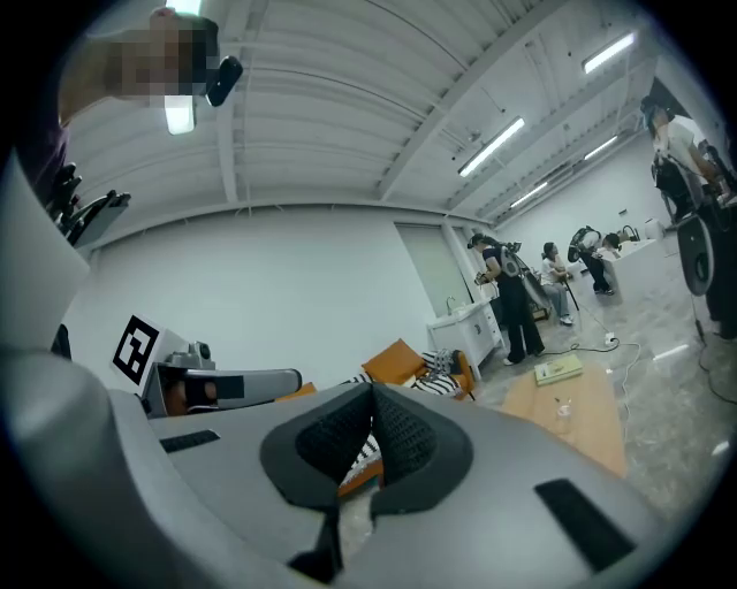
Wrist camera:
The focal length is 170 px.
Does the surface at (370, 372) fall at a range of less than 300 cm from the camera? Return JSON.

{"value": true}

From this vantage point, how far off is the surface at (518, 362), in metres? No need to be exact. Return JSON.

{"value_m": 1.64}

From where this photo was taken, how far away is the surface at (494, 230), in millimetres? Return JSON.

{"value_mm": 4778}

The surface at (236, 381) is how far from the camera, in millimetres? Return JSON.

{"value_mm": 122}

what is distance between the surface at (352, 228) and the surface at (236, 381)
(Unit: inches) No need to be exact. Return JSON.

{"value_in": 93}

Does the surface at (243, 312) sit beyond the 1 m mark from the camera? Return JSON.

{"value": true}

